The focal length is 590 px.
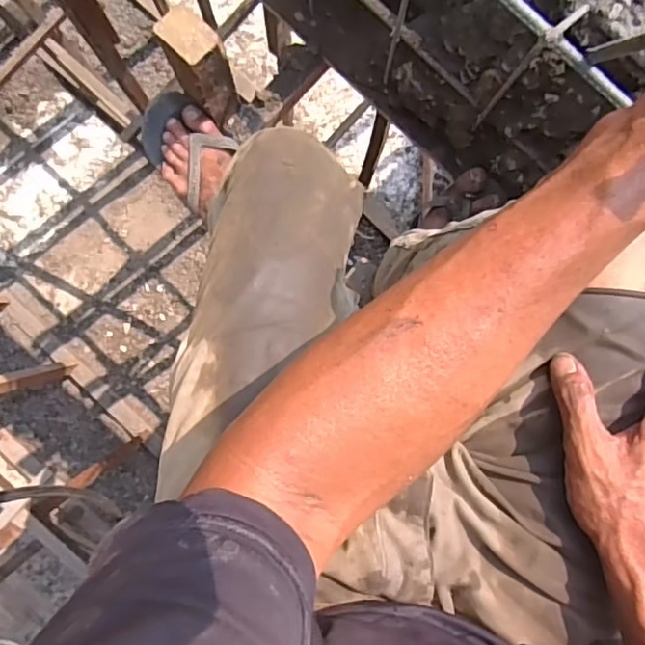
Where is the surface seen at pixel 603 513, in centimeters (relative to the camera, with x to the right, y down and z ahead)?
(17.0, 11.6, 35.9)

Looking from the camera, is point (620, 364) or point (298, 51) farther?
point (298, 51)

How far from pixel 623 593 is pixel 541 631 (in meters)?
0.066

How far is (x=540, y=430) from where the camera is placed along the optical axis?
398mm

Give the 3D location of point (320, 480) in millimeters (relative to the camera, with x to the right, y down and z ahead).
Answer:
(-1, 70, 262)

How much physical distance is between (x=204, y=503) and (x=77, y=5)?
1227mm

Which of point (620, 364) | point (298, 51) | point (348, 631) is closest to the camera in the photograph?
point (348, 631)

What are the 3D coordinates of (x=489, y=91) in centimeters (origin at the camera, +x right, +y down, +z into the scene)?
(19.8, -27.4, 69.4)

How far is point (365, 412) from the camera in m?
0.256

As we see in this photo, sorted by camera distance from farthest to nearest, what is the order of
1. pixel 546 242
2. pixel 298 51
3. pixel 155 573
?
pixel 298 51
pixel 546 242
pixel 155 573

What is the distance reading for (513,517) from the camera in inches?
15.48

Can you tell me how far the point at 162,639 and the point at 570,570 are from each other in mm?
300

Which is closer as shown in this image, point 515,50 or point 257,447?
point 257,447

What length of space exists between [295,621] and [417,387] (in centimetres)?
10.4

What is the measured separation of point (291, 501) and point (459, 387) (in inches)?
3.48

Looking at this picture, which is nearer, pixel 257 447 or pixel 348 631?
pixel 257 447

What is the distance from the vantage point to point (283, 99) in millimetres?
897

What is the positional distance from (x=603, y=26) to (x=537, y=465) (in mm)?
420

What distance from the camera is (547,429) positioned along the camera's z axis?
0.396 m

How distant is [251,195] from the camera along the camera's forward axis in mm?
464

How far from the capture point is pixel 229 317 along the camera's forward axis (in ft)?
1.385

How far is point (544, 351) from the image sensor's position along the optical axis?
40.2 centimetres

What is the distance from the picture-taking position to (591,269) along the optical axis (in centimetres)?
25.4
